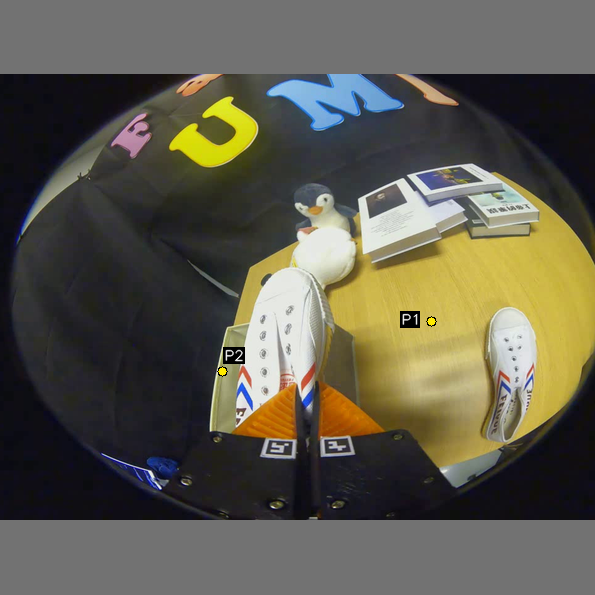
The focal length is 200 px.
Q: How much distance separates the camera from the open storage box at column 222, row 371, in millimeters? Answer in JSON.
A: {"estimate_mm": 305}
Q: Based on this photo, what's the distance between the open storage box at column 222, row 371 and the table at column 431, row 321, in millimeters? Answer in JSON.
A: {"estimate_mm": 373}
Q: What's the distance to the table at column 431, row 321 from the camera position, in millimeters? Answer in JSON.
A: {"estimate_mm": 296}
